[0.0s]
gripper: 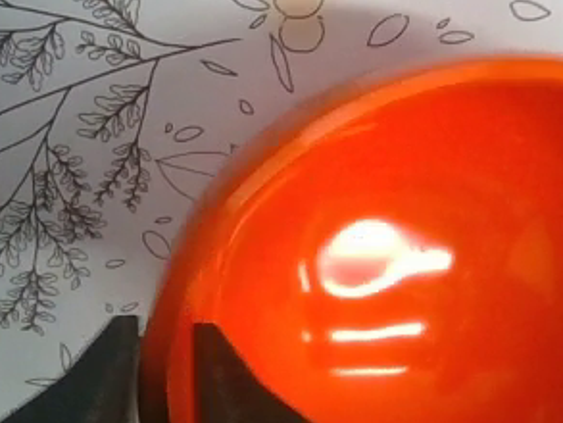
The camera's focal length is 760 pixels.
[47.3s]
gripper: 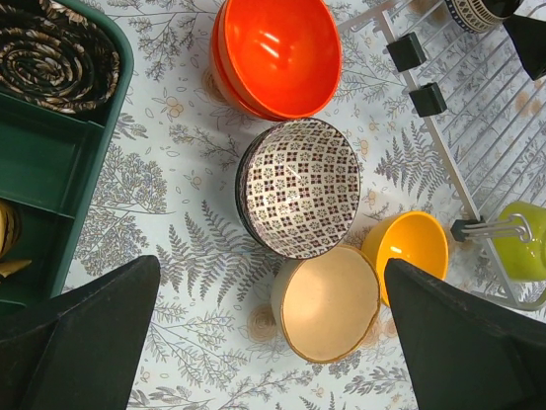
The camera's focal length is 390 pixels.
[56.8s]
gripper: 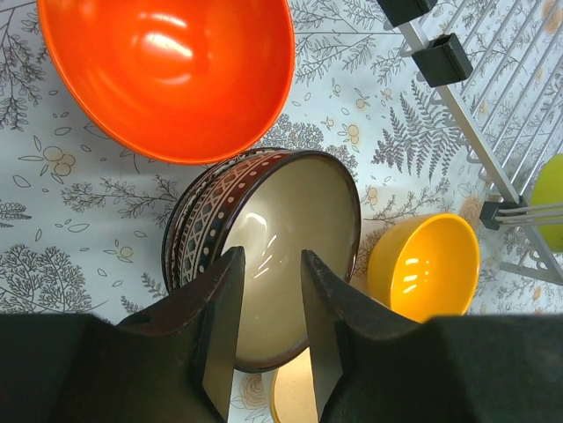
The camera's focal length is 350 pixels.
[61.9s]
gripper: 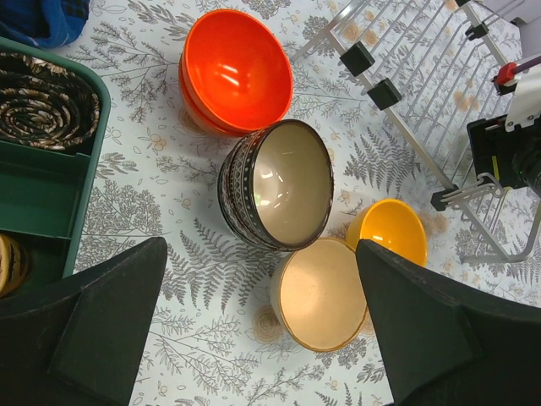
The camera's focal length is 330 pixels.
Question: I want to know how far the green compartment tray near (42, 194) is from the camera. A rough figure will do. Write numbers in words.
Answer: eleven inches

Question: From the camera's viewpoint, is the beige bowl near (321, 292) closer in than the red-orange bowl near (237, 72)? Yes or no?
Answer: no

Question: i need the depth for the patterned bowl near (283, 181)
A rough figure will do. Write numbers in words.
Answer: thirteen inches

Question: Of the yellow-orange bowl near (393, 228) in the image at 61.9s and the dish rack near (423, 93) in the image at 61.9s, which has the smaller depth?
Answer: the yellow-orange bowl

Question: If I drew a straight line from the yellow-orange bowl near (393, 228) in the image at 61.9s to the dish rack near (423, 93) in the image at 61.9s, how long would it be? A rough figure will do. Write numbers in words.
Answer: ten inches

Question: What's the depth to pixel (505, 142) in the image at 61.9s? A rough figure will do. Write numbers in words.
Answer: sixteen inches

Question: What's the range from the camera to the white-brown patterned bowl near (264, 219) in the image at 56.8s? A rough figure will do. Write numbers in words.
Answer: eight inches

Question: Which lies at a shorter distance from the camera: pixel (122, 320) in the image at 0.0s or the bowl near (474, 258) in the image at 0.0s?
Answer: pixel (122, 320) in the image at 0.0s

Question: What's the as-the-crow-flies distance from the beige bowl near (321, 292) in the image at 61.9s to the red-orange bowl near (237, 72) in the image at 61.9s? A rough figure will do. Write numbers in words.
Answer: ten inches

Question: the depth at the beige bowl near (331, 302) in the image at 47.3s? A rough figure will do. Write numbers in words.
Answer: sixteen inches

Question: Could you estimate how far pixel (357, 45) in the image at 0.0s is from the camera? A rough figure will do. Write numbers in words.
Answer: seven inches

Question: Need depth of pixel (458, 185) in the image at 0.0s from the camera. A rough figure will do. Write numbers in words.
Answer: six inches

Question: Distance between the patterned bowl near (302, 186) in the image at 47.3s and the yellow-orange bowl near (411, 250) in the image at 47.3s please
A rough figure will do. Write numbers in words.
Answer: seven inches

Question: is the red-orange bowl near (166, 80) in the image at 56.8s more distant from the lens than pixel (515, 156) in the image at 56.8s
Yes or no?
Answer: no

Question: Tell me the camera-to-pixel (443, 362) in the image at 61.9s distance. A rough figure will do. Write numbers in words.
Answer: three inches

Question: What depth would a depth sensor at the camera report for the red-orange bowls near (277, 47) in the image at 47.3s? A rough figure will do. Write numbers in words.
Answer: fourteen inches

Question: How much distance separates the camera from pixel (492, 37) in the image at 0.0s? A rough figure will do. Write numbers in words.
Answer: seven inches

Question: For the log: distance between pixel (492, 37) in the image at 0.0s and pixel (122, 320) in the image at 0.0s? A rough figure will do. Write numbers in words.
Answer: four inches

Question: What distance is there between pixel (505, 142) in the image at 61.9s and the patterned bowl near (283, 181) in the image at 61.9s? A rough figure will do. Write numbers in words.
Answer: eleven inches

